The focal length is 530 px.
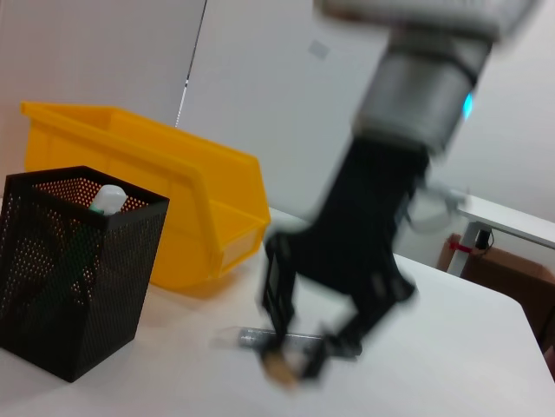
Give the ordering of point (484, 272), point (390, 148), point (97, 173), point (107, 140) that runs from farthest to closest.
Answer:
point (484, 272) > point (107, 140) > point (97, 173) > point (390, 148)

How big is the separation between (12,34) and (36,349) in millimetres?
329

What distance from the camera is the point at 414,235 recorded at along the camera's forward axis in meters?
2.67

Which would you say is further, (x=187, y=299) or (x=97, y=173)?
(x=187, y=299)

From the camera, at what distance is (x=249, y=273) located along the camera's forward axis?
563 mm

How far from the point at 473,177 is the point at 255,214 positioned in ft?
7.25

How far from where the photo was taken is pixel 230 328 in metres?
0.44

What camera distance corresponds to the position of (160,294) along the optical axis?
0.46 m

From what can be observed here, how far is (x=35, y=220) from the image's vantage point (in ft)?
1.00

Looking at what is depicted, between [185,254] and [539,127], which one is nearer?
[185,254]

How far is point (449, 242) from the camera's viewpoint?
2549 millimetres

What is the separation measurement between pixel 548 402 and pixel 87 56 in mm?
594

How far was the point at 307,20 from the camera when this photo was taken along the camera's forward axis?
0.79 meters

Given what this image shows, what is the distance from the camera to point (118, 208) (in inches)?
11.77

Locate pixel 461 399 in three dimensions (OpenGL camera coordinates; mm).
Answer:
(156, -155, -438)

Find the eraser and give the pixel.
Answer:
(280, 368)

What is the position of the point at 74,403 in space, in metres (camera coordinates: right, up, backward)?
(-0.112, -0.110, -0.303)

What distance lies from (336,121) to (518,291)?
1.77 meters
